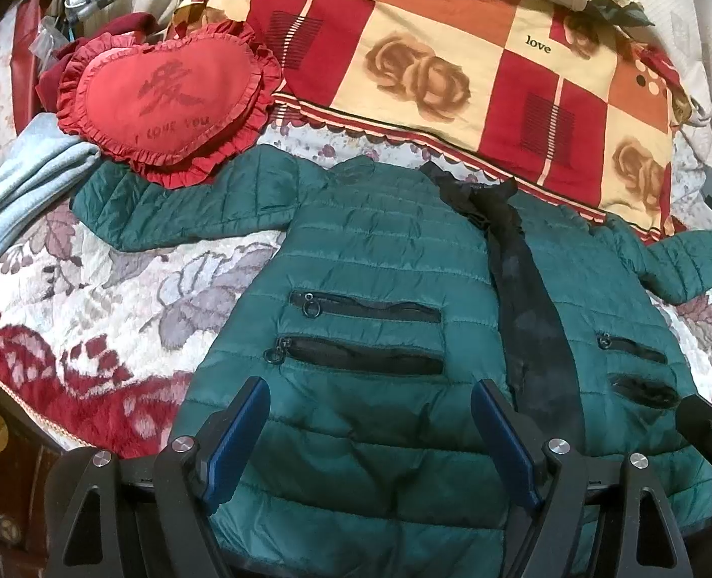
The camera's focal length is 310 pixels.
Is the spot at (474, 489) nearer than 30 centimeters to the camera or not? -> yep
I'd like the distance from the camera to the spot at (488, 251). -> 27.7 centimeters
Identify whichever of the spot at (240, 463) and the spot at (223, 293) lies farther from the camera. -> the spot at (223, 293)
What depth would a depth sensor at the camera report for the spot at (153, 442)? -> 17.9 centimeters
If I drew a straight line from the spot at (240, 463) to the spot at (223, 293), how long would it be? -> 21.1 centimeters
